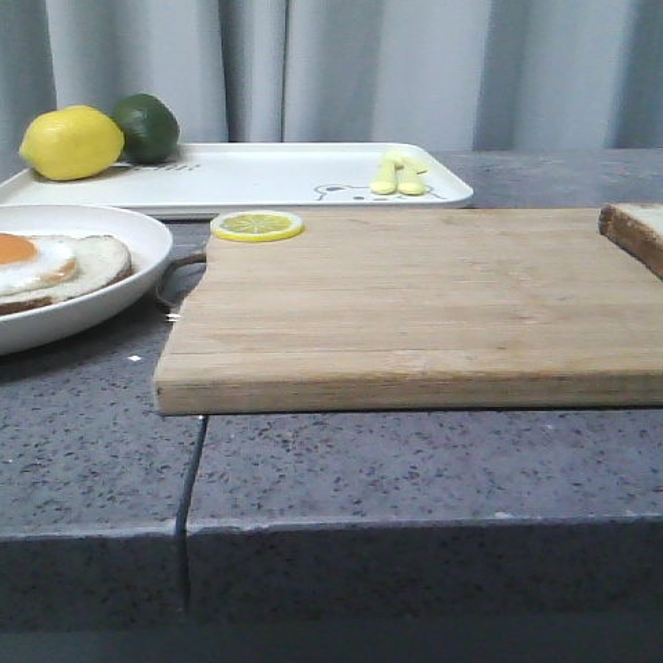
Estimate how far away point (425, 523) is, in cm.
20.8
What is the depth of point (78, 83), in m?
0.756
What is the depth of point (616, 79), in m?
0.796
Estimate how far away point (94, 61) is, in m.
0.769
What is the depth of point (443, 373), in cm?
25.6
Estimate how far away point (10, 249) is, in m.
0.341
